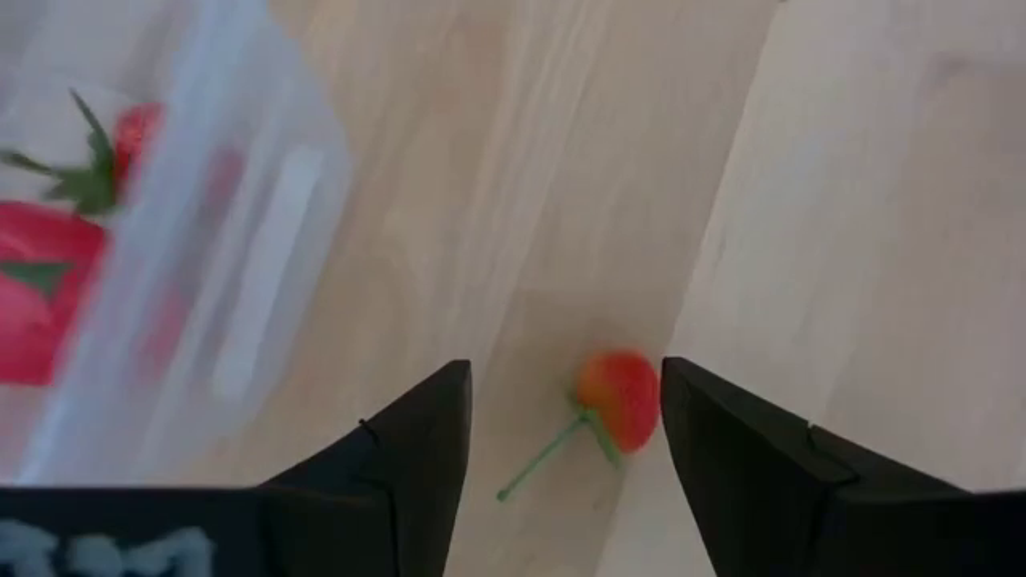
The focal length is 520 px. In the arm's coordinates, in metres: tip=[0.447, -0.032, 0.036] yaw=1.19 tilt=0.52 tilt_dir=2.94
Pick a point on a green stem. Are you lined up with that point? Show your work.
Green stem: pixel (544, 454)
Where the gripper would land: (566, 376)
Error right in the image ~ -0.007 m
Error up in the image ~ -0.022 m
Image right, in the arm's axes = (cos(yaw), sin(yaw)) = (cos(1.19), sin(1.19)) = (0.372, 0.928)
Image up, in the arm's axes = (-sin(yaw), cos(yaw)) = (-0.928, 0.372)
Move = error right * image right + error up * image up = -0.007 * (0.372, 0.928) + (-0.022) * (-0.928, 0.372) = (0.018, -0.015) m
New position = tip + move = (0.447, -0.032) + (0.018, -0.015) = (0.465, -0.047) m
Length of the move = sqrt(0.018**2 + (-0.015)**2) = 0.023 m
Lined up (within 0.02 m)? 0.023 >= 0.02, so no
